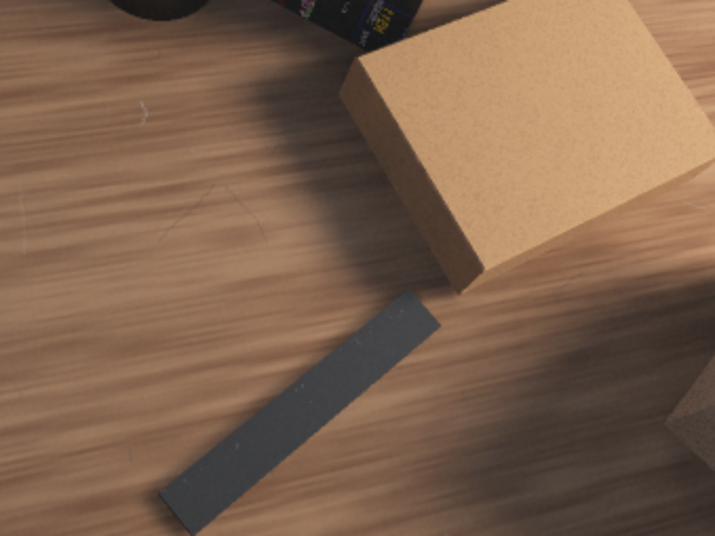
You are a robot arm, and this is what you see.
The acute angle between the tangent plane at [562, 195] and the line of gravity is 90°.
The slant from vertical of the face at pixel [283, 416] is 90°.
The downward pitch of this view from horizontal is 64°.
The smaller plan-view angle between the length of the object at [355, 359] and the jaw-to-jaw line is 39°.
